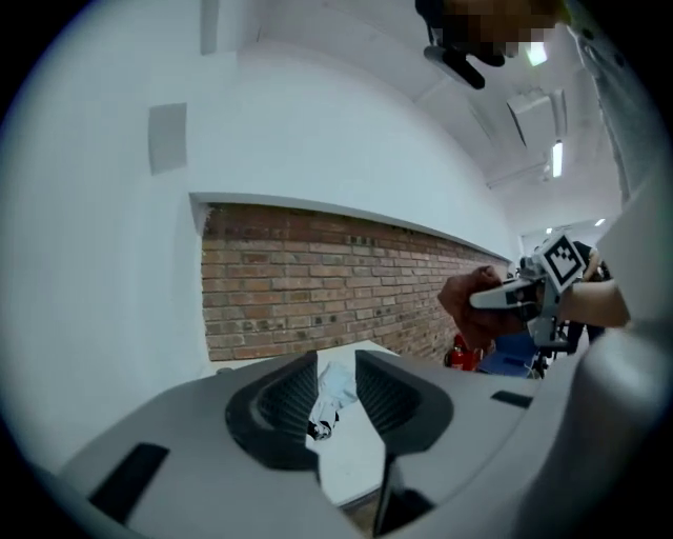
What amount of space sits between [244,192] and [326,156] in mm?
439

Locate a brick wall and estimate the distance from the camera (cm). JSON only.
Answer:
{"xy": [317, 285], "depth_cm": 78.1}

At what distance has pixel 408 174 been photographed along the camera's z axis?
966 millimetres

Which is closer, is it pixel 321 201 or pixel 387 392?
pixel 387 392

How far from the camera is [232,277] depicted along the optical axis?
62.5 cm

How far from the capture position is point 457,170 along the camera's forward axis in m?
1.476

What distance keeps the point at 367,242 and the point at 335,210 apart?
0.968 ft

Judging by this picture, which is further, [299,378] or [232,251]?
[232,251]

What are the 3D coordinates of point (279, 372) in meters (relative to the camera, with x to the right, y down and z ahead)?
(-0.029, 0.052, 0.071)

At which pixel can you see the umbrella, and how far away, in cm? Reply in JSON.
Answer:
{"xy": [334, 391], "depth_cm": 37.2}

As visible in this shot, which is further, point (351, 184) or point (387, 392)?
point (351, 184)

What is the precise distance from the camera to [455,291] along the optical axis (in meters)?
0.230

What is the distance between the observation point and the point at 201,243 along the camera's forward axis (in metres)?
0.576

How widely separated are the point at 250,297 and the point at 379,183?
35.07 inches

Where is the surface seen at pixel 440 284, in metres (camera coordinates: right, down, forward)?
(0.892, 0.115, 1.230)

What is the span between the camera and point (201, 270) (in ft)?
1.869

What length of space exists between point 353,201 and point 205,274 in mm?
757

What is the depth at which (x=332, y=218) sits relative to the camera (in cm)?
85.4

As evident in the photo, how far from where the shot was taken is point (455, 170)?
144.1 cm
